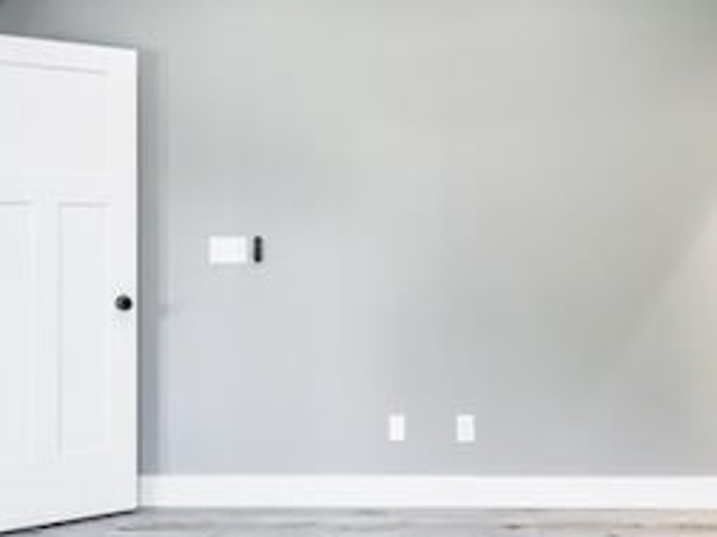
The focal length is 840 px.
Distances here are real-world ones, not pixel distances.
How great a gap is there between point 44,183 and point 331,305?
1294 millimetres

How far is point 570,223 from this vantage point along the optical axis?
3648 millimetres

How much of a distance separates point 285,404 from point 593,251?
151cm

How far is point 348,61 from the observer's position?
3648mm

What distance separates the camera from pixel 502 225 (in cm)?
366

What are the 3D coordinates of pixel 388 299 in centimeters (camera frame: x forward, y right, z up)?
(370, 14, -13)

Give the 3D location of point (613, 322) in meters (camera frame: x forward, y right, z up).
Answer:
(3.65, 1.12, -0.23)

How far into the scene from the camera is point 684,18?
358 centimetres

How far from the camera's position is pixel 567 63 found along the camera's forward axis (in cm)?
361

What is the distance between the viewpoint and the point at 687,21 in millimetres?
3583

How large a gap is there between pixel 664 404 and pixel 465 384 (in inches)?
34.3

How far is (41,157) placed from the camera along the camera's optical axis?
3435 millimetres

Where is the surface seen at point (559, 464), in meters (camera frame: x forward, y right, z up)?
(3.69, 0.88, -0.85)

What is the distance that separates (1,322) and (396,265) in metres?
1.63

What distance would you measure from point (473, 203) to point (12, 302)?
195 cm

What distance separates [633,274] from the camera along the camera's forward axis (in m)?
3.64

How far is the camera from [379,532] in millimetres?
3426

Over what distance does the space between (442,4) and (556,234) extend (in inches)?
44.2
